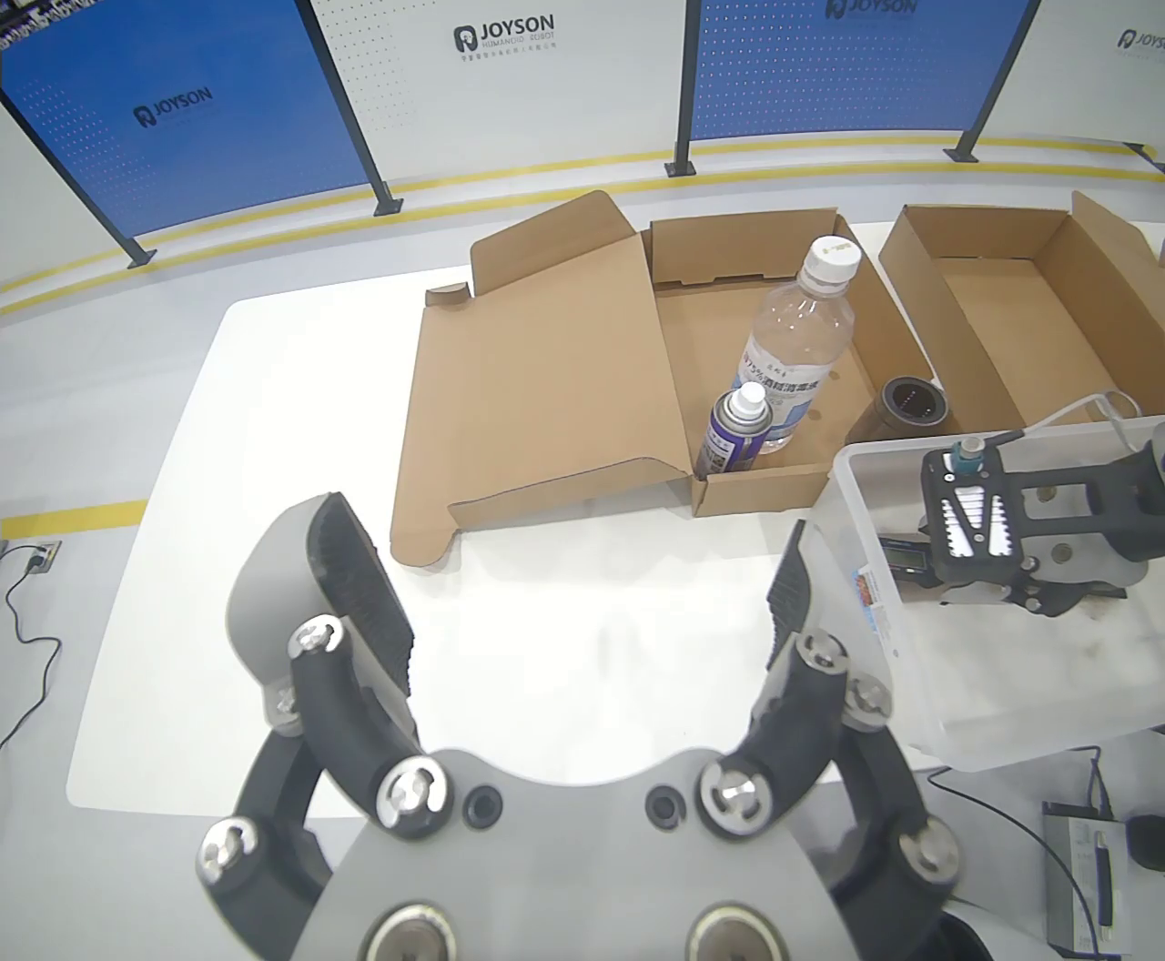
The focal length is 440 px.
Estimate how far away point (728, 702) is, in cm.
31.7
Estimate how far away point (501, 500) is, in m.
0.33
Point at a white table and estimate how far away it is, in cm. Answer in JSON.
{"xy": [274, 383], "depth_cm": 50.6}
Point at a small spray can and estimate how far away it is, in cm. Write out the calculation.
Pixel: (733, 438)
Opposite edges: (709, 423), (764, 441)
Size in the image = sqrt((764 - 709)**2 + (441 - 423)**2) = 58 px
Real size ~ 4.2 cm
Distance from the camera = focal length * real size / size in the image = 440 * 4.2 / 58 = 31.9 cm
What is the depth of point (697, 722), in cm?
31.3
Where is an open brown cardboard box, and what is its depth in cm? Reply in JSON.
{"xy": [755, 265], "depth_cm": 48.9}
